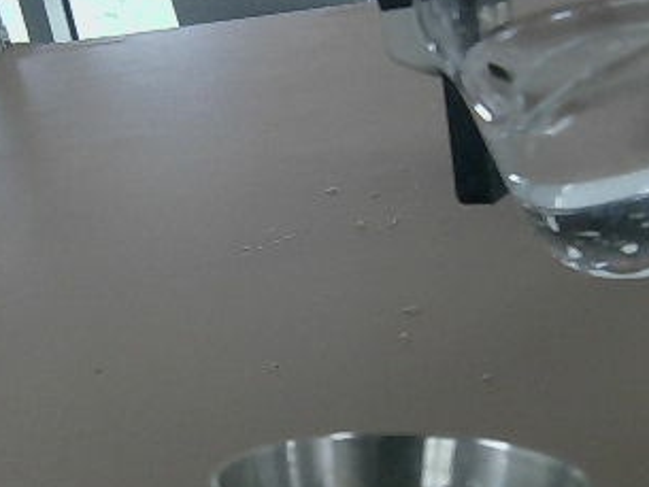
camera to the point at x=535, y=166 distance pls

0.150 metres

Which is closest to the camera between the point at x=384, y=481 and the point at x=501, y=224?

The point at x=384, y=481

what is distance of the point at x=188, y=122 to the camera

0.865 metres

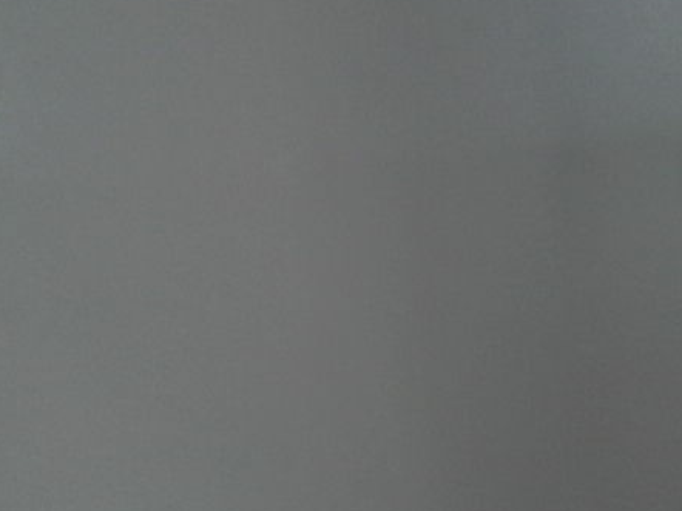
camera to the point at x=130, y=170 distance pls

0.399 metres

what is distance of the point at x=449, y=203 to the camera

0.401 metres

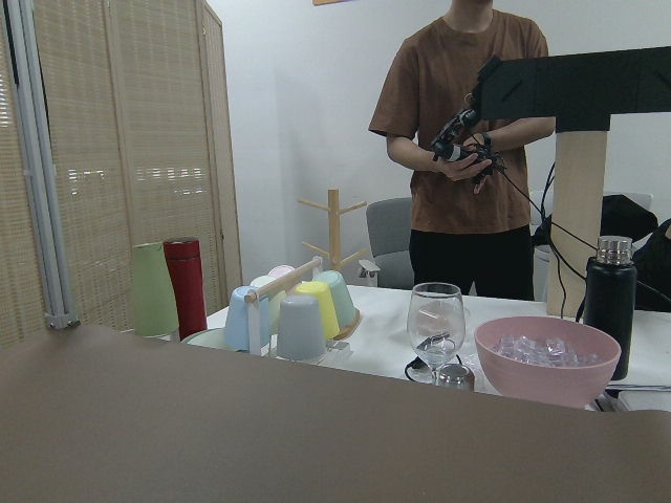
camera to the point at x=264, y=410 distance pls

0.532 metres

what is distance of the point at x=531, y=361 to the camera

0.705 metres

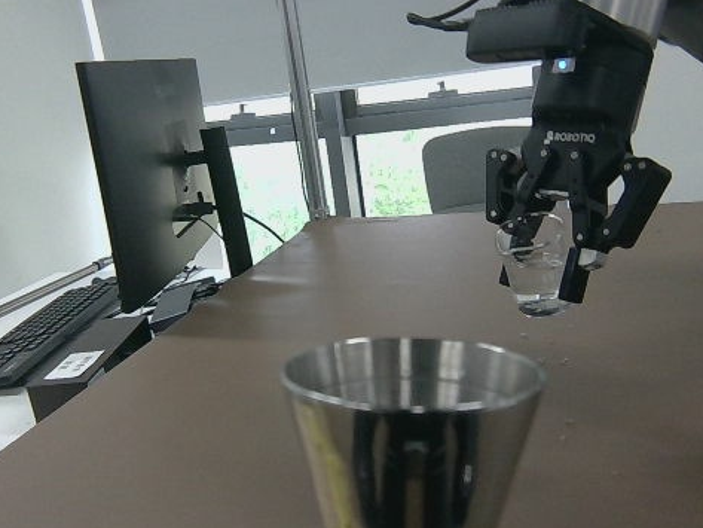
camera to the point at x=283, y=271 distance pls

1.090 metres

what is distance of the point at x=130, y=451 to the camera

0.621 metres

